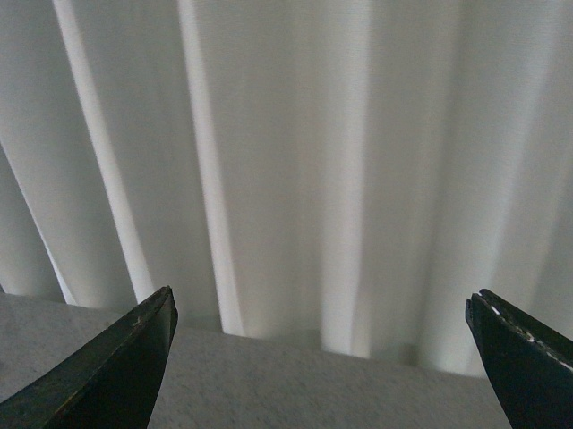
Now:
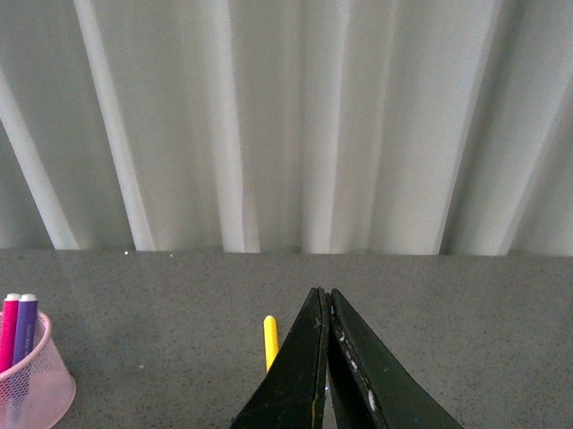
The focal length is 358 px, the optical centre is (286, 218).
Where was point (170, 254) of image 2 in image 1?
[260, 344]
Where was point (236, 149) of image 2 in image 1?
[354, 236]
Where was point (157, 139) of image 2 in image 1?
[258, 215]
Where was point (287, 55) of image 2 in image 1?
[432, 122]
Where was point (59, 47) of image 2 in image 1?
[167, 112]
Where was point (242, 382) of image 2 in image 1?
out of view
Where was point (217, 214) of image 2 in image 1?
[319, 301]
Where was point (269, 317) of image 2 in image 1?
out of view
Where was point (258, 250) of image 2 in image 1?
[367, 355]
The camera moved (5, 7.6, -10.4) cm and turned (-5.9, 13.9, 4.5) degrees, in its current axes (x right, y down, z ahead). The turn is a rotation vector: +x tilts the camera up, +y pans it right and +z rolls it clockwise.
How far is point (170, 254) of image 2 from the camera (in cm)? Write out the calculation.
Same point in image 1: (260, 344)
Lens distortion: small
Without the rotation = (260, 344) rotated by (5.9, -13.9, -4.5) degrees = (181, 313)
Disparity in y = 313 - 254 = 59 px
Pixels from centre = 313 - 218 = 95 px
Depth = (focal length * move down - pixels from centre * move ahead) / disparity = (358 * 7.6 - 95 * (-10.4)) / 59 = (2720.8 - (-988)) / 59 = 3708.8 / 59 = 62.9 cm
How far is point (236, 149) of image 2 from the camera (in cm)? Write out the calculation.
Same point in image 1: (354, 236)
Lens distortion: small
Without the rotation = (354, 236) rotated by (5.9, -13.9, -4.5) degrees = (266, 197)
Disparity in y = 197 - 149 = 48 px
Pixels from centre = 197 - 218 = -21 px
Depth = (focal length * move down - pixels from centre * move ahead) / disparity = (358 * 7.6 - (-21) * (-10.4)) / 48 = (2720.8 - 218.4) / 48 = 2502.4 / 48 = 52.1 cm
